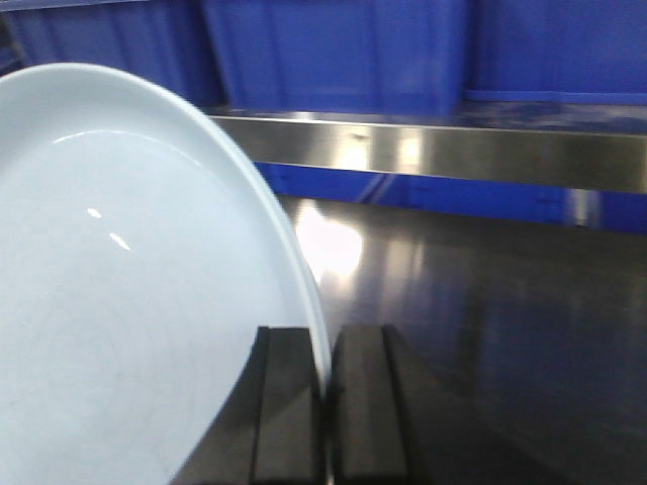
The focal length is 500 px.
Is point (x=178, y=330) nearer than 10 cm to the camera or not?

no

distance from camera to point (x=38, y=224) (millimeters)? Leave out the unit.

163

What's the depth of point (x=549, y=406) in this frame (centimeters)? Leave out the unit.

33.3

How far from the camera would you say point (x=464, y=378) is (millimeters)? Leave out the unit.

361

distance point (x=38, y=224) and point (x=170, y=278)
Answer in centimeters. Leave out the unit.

5.1

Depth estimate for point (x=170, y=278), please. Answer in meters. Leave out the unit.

0.148

